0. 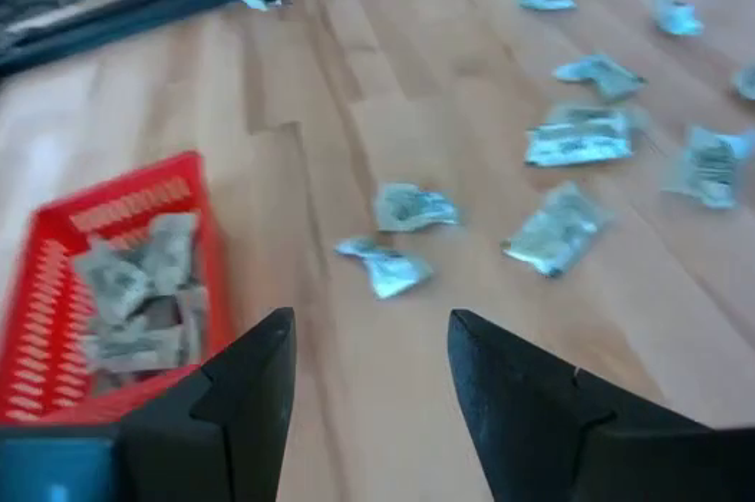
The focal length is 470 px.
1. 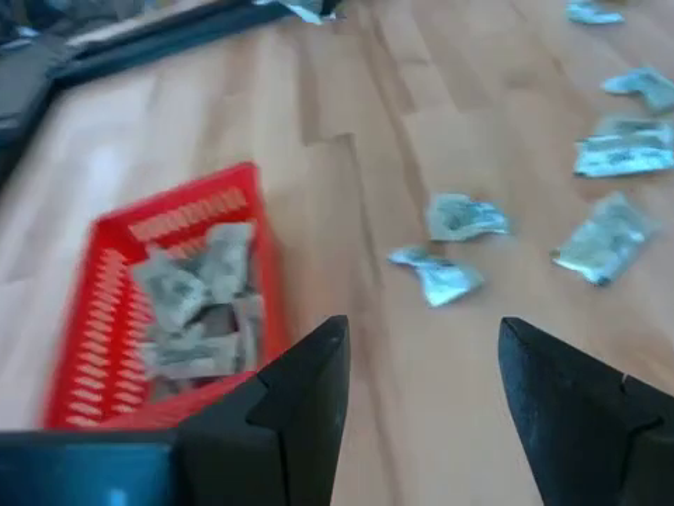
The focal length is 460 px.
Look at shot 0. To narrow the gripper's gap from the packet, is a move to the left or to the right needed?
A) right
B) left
A)

